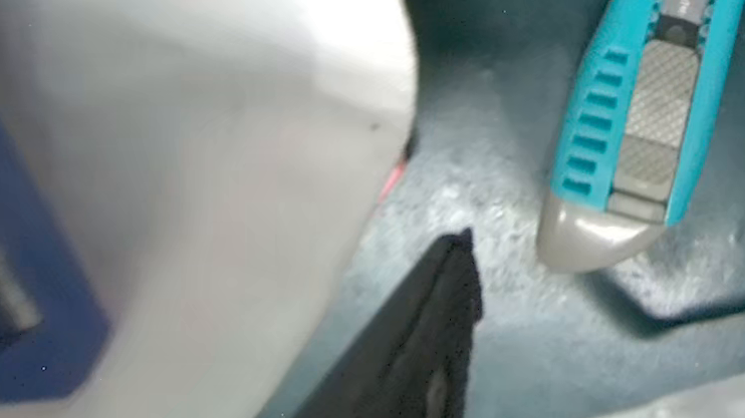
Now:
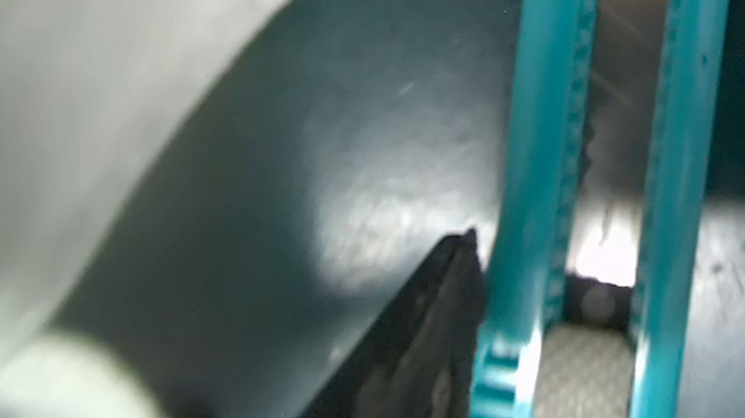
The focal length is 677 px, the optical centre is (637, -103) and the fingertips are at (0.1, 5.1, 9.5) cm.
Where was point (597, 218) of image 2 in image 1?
out of view
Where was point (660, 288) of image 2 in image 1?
[719, 23]
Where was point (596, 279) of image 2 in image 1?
[678, 18]
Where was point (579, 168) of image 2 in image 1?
out of view
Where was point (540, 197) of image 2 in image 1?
out of view
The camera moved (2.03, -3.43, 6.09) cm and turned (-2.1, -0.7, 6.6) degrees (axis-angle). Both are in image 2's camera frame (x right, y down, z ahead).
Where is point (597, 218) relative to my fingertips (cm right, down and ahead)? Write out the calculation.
Match in image 1: out of view, so can't triangulate
Depth by eye ~ 10.0 cm
Right of the camera ~ -0.6 cm
Down from the camera ~ 4.4 cm
Offset = (right, down, depth) - fingertips = (-0.6, 4.4, 10.0) - (0.1, 5.1, 9.5) = (-0.7, -0.7, 0.5) cm
Would closing now pinch that exact spot? maybe
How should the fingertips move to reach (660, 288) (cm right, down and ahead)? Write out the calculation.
Match in image 1: (719, 23)
Lens distortion: small
Without the rotation = (719, 23) rotated by (2.1, 0.7, -6.6) degrees = (739, -13)
Shift in y = -13 - 288 = -301 px
Pixels from centre = -13 - (-103) = 90 px
Depth = (focal length * move down - pixels from centre * move ahead) / shift = (677 * (-3.43) - 90 * 6.09) / (-301) = (-2322.11 - 548.1) / (-301) = -2870.21 / (-301) = 9.5 cm
Right of the camera ~ 0.3 cm
Down from the camera ~ 5.1 cm
Offset = (right, down, depth) - fingertips = (0.3, 5.1, 9.5) - (0.1, 5.1, 9.5) = (0.2, 0.0, 0.0) cm
Would closing now pinch that exact spot? yes
